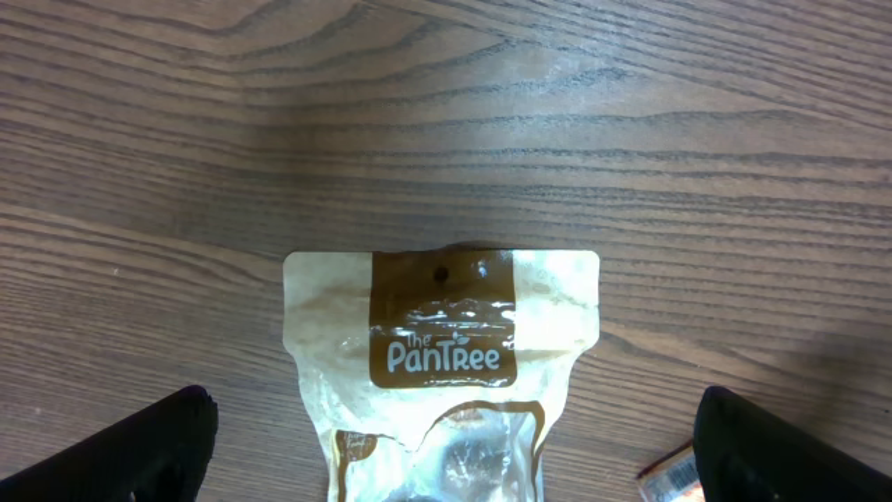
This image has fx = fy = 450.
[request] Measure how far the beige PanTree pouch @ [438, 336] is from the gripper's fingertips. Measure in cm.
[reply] ~12.0 cm
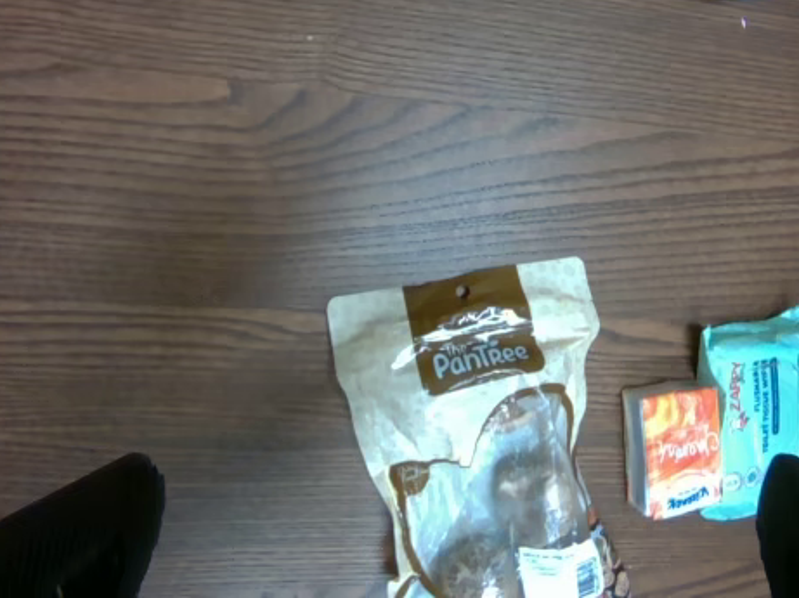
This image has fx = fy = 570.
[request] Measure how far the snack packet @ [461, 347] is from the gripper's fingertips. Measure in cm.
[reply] ~21.4 cm
